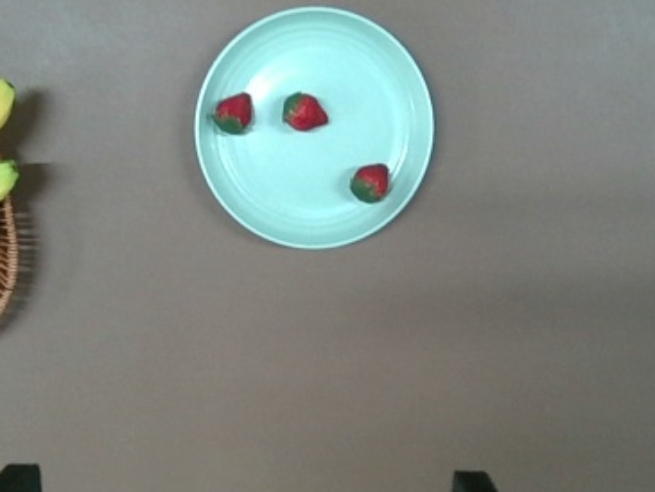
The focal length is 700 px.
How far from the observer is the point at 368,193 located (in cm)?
58.6

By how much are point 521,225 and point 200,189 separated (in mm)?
288

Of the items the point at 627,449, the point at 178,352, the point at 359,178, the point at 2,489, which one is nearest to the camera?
the point at 2,489

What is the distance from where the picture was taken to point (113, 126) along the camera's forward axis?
0.595 meters

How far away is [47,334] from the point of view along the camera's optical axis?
2.059 feet

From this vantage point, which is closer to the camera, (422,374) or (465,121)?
(465,121)

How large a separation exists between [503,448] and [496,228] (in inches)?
8.42

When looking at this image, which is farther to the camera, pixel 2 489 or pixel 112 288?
pixel 112 288

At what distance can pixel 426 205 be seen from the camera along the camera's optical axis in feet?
2.046

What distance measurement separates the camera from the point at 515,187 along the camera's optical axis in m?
0.625

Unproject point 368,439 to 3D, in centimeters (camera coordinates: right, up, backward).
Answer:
(3.9, -18.4, -66.5)

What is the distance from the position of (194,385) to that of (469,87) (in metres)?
0.365

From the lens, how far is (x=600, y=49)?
606 millimetres

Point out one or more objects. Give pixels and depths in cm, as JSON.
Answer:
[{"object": "berries", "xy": [234, 112], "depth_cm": 56.7}, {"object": "plate", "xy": [248, 194], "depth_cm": 60.3}]

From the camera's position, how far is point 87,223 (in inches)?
24.01

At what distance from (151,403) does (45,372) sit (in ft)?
0.336

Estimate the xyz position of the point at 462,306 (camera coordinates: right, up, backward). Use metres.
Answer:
(0.122, -0.055, -0.644)

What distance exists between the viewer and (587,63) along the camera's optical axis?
0.608 meters
